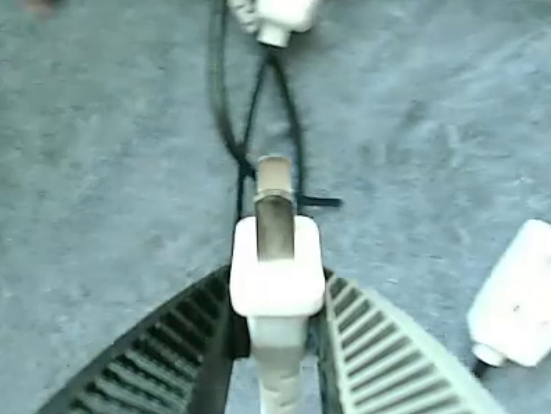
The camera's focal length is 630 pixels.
The scene depth at the outlet socket at (537,289) is 22.6 cm.
The scene depth at the held two-prong plug at (275,272) is 11.2 cm.
The scene depth at the spot at (211,71) is 25.1 cm.
The scene depth at the spot at (522,14) is 22.7 cm.
The scene depth at the spot at (455,113) is 23.7 cm.
The scene depth at the spot at (318,20) is 24.0 cm.
In camera coordinates, the spot at (403,359) has a depth of 9.9 cm.
The distance between the lens and the spot at (225,110) is 25.2 cm.
